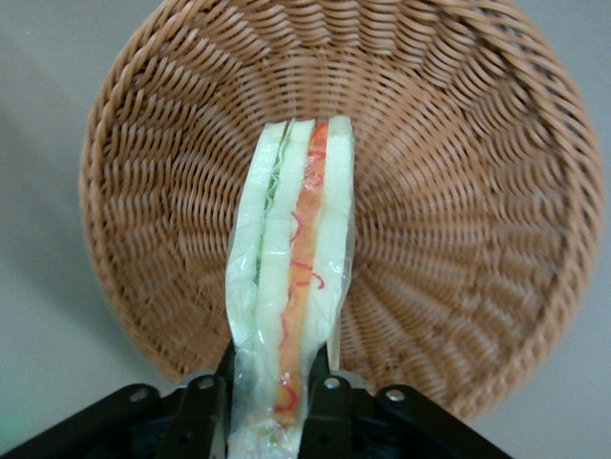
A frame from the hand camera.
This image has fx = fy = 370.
point column 356, row 114 observed depth = 0.23m
reddish-brown wicker basket position in the image = column 458, row 172
depth excess of point column 172, row 42 over point column 59, row 426 = 0.10m
